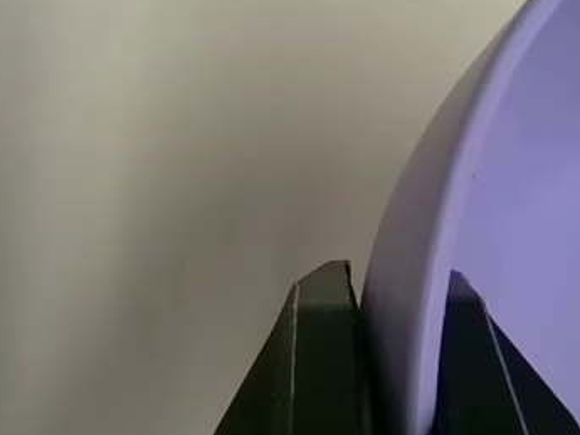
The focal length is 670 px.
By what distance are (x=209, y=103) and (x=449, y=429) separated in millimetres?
108

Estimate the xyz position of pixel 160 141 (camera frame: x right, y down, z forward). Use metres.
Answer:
(-0.028, -0.016, 0.147)

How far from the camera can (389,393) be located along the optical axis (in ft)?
0.221

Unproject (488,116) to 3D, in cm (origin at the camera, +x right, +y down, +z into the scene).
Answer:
(2.0, -1.0, 6.6)

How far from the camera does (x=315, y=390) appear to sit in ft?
0.208

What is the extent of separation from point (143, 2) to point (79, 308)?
70mm

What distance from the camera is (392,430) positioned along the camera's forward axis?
0.066 m

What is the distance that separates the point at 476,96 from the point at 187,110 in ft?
0.311

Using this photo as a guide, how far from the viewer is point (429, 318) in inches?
2.53

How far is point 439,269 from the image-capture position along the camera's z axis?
0.213 ft

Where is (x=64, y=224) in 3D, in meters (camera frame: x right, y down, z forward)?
(-0.045, 0.001, 0.138)

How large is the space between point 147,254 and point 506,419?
0.309ft

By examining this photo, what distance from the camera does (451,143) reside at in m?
0.067

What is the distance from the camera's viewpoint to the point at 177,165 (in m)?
0.147

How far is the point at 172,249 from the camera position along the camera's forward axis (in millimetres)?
142

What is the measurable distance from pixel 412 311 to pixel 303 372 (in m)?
0.012

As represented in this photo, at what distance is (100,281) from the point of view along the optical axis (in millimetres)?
136
